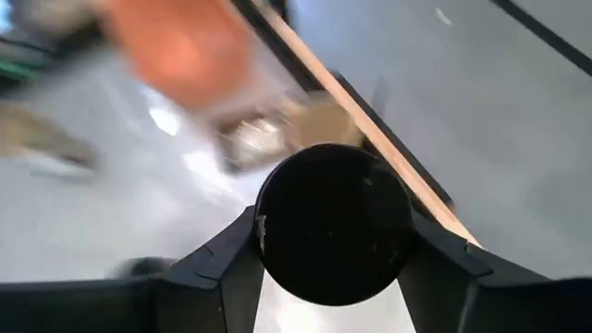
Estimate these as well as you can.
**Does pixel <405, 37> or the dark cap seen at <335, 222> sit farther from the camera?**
pixel <405, 37>

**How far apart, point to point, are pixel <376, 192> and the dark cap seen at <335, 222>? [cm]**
1.4

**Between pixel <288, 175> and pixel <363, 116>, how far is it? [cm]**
30.8

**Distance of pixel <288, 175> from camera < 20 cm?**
Yes

